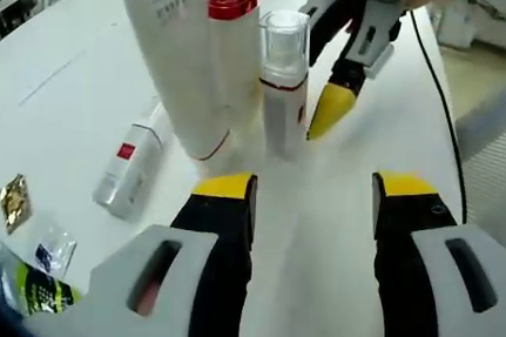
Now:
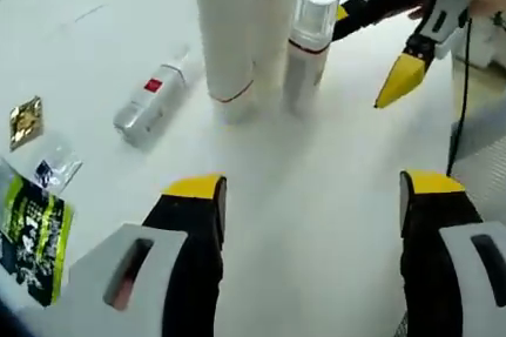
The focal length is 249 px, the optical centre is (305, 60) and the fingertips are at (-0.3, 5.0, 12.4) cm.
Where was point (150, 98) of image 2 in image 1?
[125, 166]
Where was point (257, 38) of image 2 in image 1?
[224, 81]
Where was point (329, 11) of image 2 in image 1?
[299, 39]
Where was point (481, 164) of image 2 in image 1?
[489, 162]
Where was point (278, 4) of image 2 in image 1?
[241, 38]
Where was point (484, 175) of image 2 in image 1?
[494, 173]
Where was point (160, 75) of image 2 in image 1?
[132, 138]
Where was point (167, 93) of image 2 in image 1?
[143, 157]
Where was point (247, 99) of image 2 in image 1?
[227, 149]
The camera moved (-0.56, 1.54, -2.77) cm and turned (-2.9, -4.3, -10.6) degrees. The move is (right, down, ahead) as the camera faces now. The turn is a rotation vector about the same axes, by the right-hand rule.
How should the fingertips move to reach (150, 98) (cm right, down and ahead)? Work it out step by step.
Match in image 1: (125, 166)
Lens distortion: too large to triangulate
Depth by eye ≈ 18.6 cm
Right of the camera ≈ -13.7 cm
Down from the camera ≈ 3.3 cm
Offset = (right, down, depth) - fingertips = (-13.7, 3.3, 18.6) - (-0.3, 5.0, 12.4) = (-13.4, -1.7, 6.2) cm
Would the fingertips close on that exact spot? no
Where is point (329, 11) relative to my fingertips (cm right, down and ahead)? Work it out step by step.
Match in image 1: (299, 39)
Lens distortion: too large to triangulate
Depth by eye ≈ 17.5 cm
Right of the camera = (x - centre x) · depth / focal length = (329 - 305) · 17.5 / 249 = 1.7 cm
Down from the camera = (y - centre y) · depth / focal length = (11 - 60) · 17.5 / 249 = -3.4 cm
Offset = (right, down, depth) - fingertips = (1.7, -3.4, 17.5) - (-0.3, 5.0, 12.4) = (2.0, -8.4, 5.1) cm
Would the fingertips close on that exact spot? no
